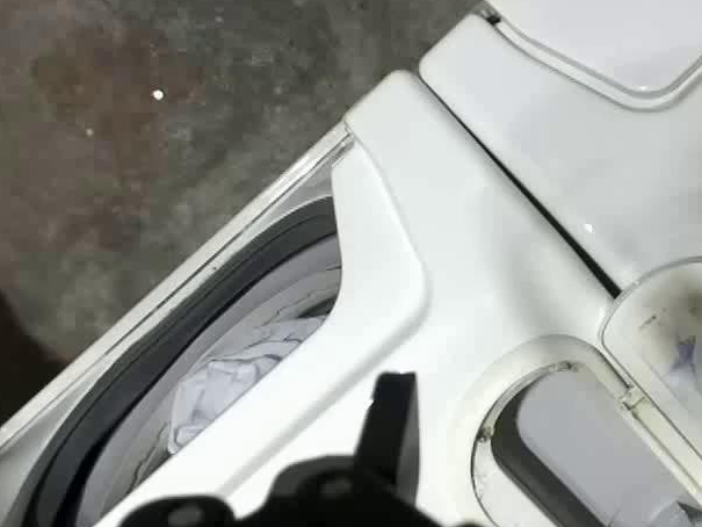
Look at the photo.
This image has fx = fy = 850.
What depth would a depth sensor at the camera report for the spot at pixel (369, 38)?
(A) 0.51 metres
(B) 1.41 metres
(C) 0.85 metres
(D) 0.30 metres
B
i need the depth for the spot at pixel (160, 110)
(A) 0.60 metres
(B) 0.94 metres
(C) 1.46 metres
C
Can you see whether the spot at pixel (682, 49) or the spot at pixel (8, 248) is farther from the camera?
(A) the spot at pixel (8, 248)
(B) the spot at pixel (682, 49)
A
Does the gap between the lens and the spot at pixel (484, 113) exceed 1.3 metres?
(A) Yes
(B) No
B
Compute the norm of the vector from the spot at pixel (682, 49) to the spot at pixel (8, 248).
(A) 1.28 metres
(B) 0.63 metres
A
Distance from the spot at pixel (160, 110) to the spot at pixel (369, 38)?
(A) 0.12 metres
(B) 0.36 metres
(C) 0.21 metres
B
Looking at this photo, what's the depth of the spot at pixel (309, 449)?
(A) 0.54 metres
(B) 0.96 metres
A
